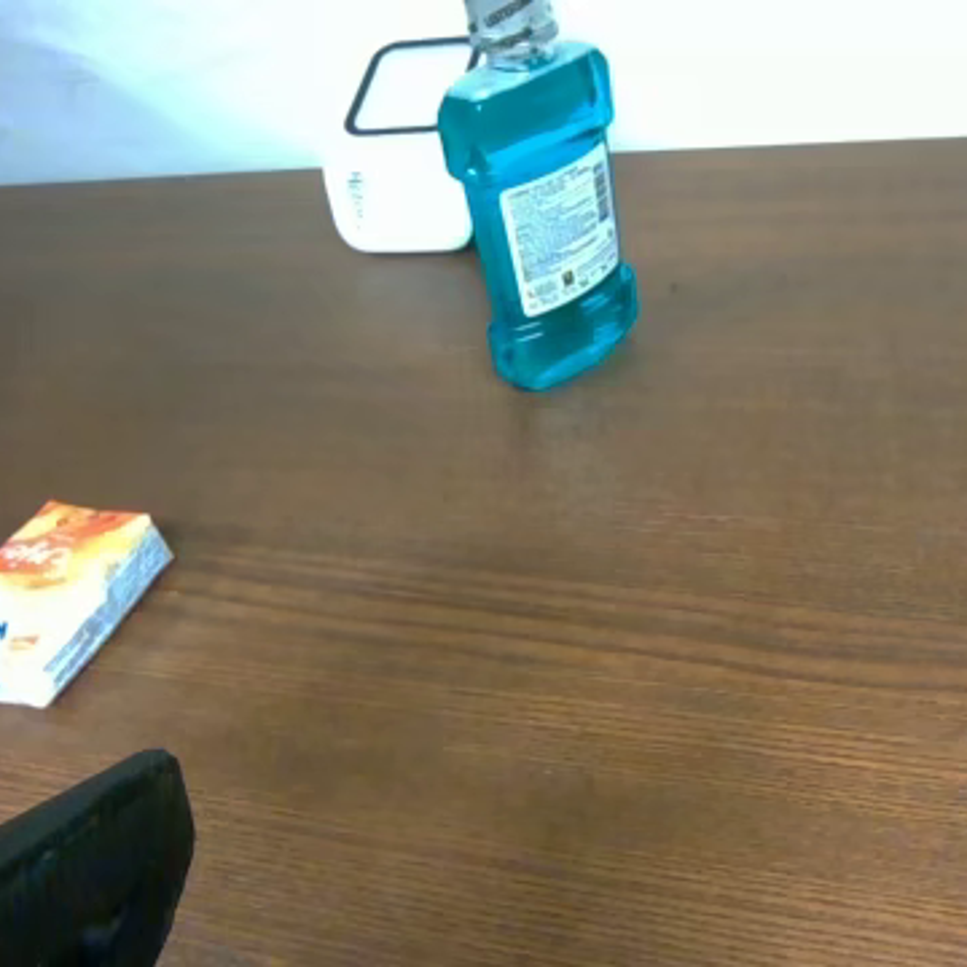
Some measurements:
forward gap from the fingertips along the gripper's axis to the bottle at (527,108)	0.287m
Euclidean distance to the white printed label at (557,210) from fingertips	0.303m
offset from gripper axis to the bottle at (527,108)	left 0.032m and up 0.062m
